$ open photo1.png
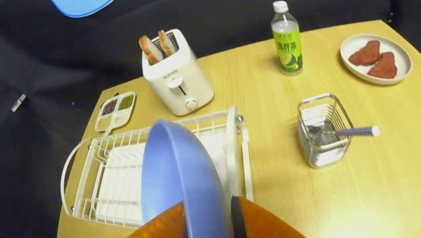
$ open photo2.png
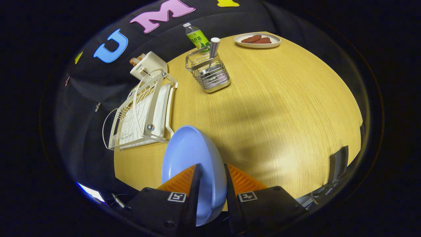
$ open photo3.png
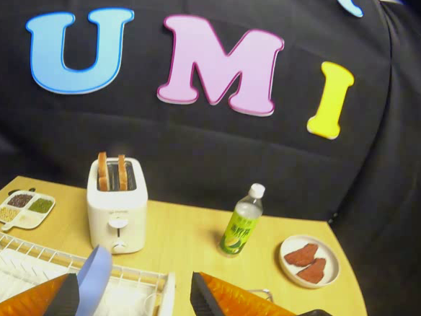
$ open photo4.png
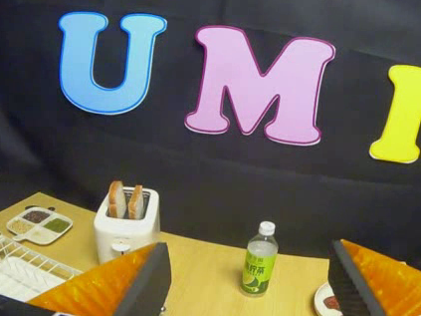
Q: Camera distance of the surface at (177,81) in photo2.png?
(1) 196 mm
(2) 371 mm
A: (2)
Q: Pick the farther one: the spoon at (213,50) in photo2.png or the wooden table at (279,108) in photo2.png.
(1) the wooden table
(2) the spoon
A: (1)
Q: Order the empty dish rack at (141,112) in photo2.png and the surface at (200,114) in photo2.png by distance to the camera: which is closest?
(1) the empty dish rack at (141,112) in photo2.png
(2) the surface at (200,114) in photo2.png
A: (2)
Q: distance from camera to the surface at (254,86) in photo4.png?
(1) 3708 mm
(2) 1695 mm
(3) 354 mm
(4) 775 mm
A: (4)
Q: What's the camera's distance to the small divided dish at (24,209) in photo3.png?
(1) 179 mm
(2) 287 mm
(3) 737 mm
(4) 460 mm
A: (4)
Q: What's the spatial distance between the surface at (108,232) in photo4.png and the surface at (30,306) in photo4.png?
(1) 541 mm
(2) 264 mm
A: (1)
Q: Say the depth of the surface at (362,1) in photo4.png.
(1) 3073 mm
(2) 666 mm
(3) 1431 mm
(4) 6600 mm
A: (2)
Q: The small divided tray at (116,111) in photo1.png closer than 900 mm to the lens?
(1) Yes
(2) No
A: (1)
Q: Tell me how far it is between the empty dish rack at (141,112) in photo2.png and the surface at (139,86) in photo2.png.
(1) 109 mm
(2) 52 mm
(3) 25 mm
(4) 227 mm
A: (4)
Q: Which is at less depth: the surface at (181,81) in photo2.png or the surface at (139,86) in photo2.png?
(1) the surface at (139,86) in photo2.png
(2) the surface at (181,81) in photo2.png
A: (1)
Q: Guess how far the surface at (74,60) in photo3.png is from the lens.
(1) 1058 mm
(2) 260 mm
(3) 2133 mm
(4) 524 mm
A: (4)
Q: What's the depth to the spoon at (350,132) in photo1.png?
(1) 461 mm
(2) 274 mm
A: (2)
